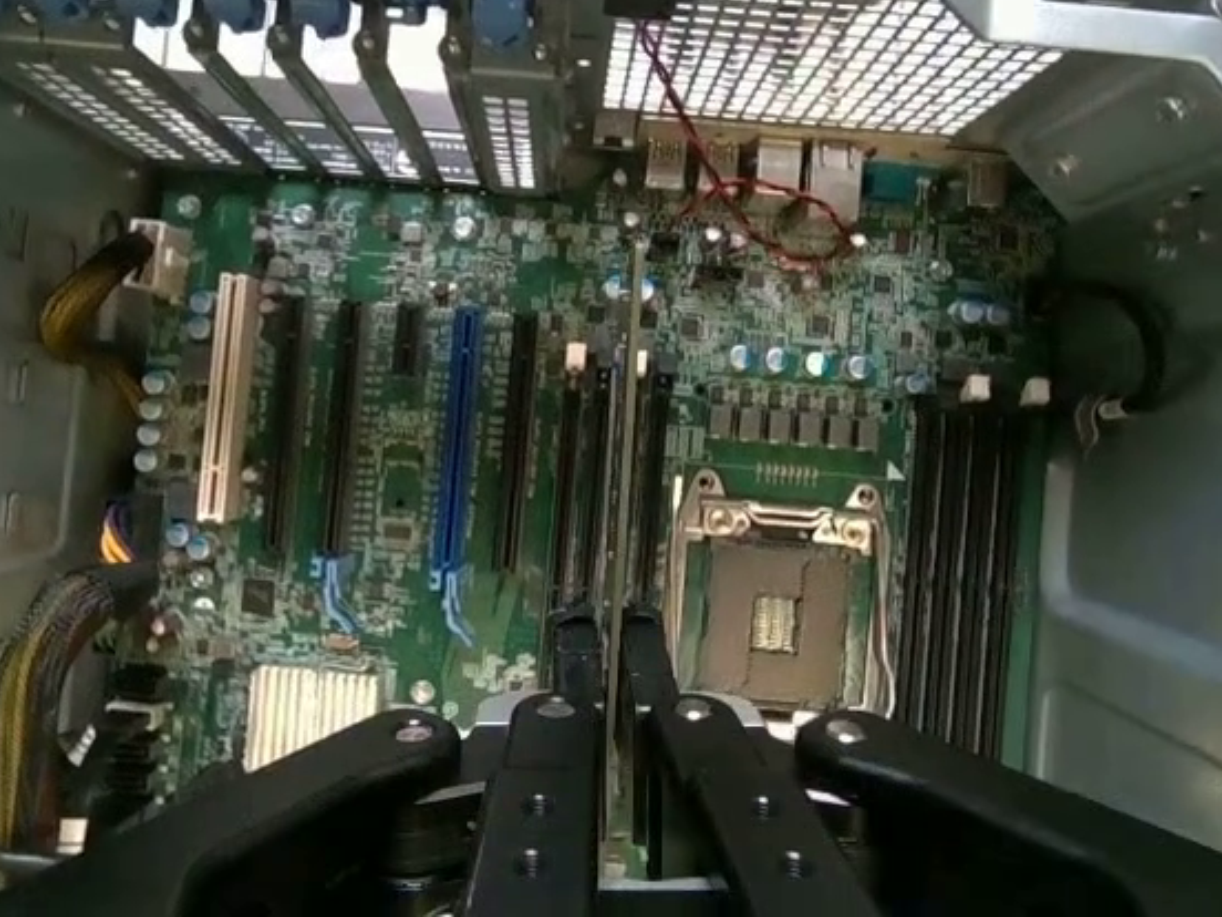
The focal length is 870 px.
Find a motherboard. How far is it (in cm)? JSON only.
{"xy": [384, 417], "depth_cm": 31.0}
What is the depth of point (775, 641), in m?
0.302
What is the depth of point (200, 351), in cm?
30.7
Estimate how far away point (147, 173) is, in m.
0.309
